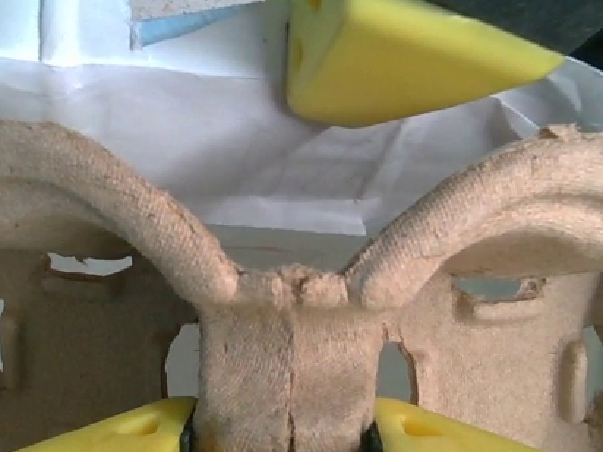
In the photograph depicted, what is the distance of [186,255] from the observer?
6.9 centimetres

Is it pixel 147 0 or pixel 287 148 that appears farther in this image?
pixel 147 0

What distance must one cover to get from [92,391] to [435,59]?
0.088 meters

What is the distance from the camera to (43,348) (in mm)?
113

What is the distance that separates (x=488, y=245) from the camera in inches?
3.29

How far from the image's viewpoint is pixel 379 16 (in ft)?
0.221

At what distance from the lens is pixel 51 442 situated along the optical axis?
2.82 inches

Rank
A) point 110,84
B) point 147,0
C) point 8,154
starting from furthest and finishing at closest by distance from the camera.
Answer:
point 147,0 → point 110,84 → point 8,154

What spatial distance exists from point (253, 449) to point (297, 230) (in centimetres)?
6.2

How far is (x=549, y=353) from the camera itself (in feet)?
0.411

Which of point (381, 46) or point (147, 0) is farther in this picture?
point (147, 0)

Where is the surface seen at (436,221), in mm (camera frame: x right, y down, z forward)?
(17, -1, 72)

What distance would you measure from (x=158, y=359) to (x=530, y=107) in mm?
88

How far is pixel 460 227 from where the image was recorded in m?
0.073

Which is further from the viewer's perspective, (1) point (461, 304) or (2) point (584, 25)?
(1) point (461, 304)

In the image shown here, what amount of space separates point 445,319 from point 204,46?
6.9 centimetres

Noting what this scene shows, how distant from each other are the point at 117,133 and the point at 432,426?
0.070 metres

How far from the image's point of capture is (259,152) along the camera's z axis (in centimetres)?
11.1

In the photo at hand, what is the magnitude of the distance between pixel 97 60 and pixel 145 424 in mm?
56

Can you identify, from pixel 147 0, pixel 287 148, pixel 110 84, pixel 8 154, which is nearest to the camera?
pixel 8 154

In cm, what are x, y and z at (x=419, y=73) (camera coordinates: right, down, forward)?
(1.6, -2.1, 8.1)

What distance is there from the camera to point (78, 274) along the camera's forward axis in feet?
0.356

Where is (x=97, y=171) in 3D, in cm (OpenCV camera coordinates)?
(-2.5, -0.7, 6.9)
